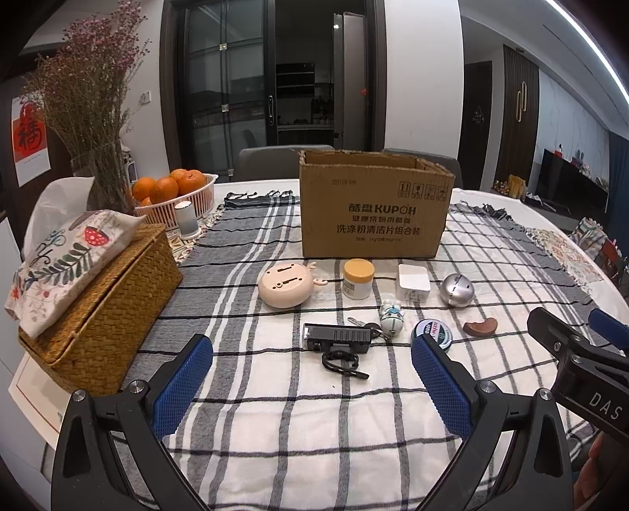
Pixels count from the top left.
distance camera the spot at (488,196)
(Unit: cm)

~74.0 centimetres

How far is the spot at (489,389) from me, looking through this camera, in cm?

~5.8 centimetres

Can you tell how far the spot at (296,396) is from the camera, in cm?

~20.4 centimetres

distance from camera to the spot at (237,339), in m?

~0.258 metres

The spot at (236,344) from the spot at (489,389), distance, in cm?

~24.6 centimetres

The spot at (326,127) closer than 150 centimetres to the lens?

No

